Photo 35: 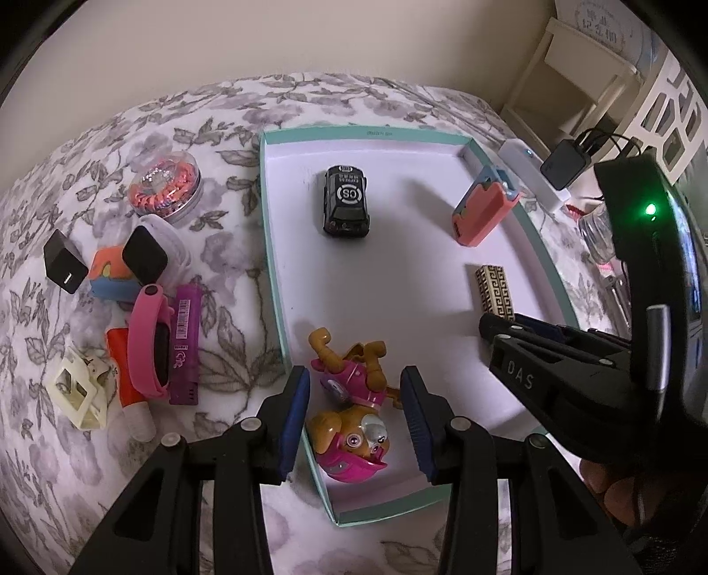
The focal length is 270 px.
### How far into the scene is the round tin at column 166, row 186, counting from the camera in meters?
~0.174 m.

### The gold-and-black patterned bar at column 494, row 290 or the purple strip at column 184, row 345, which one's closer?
The purple strip.

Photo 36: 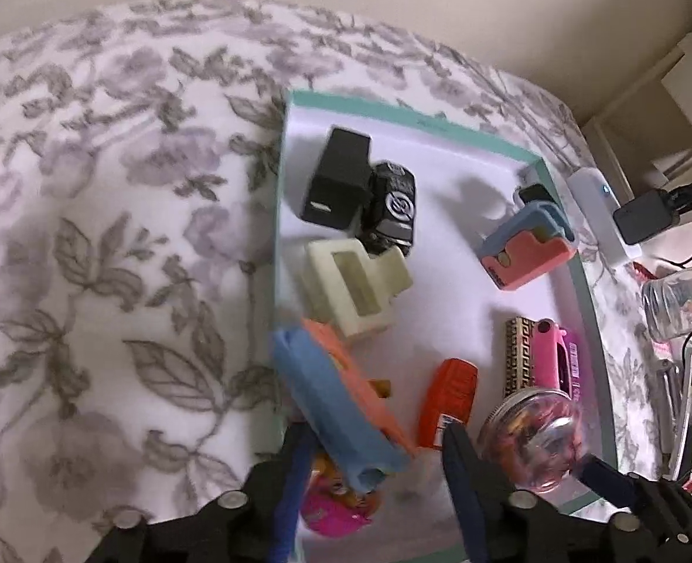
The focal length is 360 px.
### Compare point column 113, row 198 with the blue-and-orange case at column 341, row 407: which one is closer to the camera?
The blue-and-orange case at column 341, row 407.

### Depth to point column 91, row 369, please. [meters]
~0.152 m.

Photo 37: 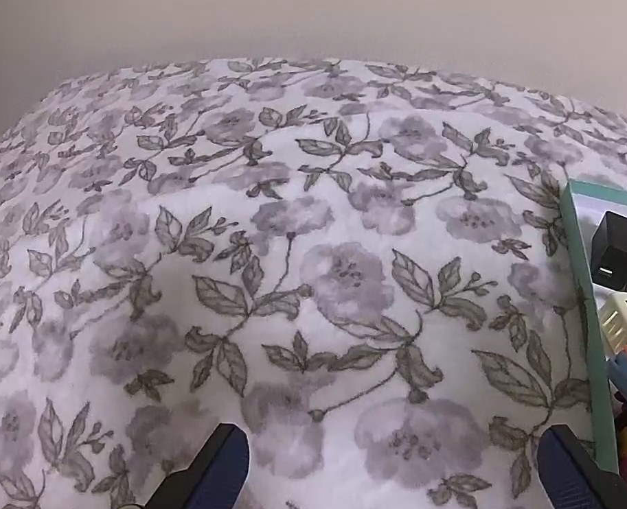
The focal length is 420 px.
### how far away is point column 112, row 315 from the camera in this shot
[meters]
~0.311 m.

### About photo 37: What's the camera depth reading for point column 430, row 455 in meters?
~0.219 m.

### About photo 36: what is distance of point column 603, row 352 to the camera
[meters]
~0.217 m.

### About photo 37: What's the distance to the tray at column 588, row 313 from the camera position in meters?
~0.247 m.

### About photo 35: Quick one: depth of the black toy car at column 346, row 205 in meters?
~0.178 m.

